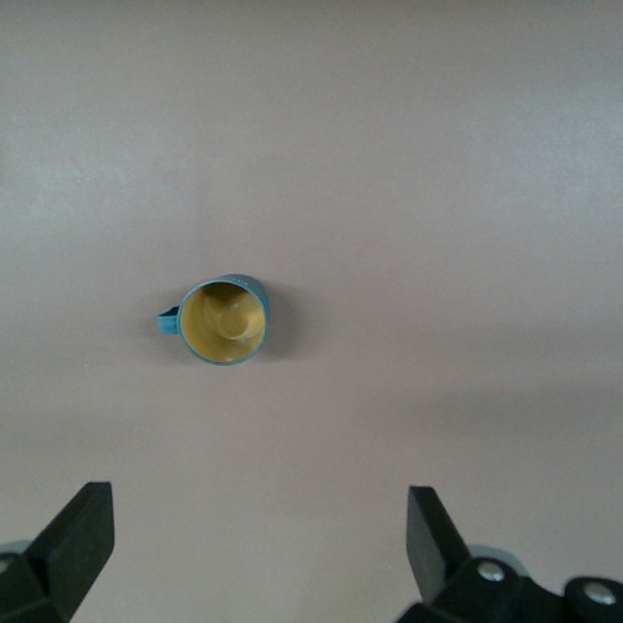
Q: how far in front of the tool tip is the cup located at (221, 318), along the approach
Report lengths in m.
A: That'd be 0.40 metres.
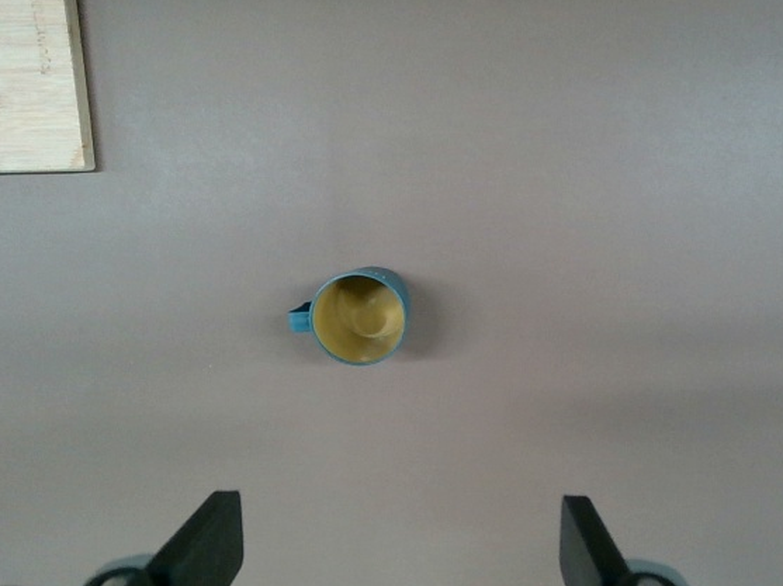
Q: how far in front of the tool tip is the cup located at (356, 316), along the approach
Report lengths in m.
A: That'd be 0.40 metres.
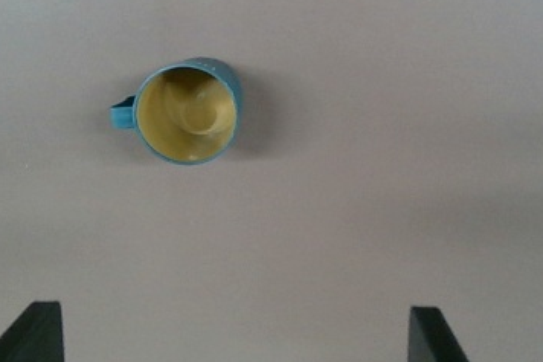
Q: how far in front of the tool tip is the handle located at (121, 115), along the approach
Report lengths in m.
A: That'd be 0.33 metres.
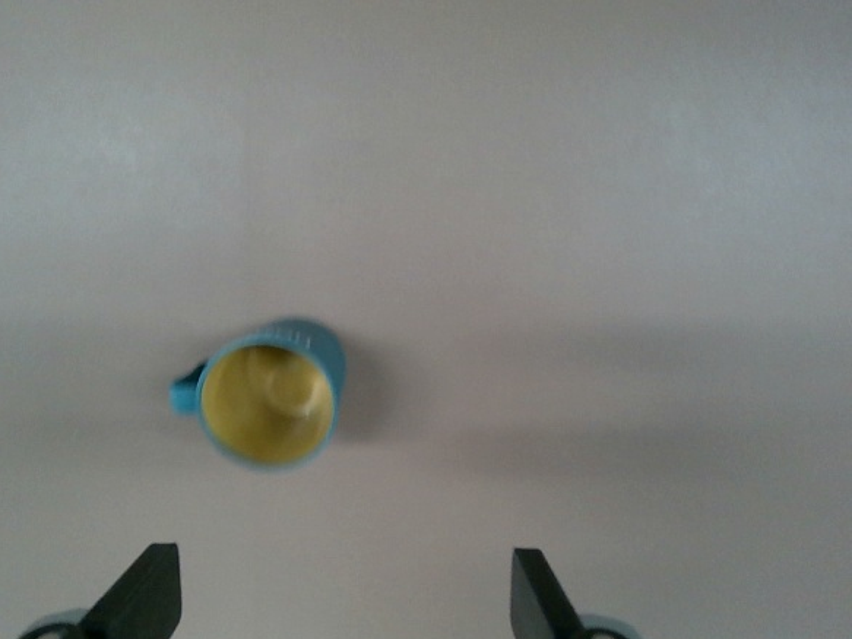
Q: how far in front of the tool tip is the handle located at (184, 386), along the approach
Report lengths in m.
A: That'd be 0.20 metres.
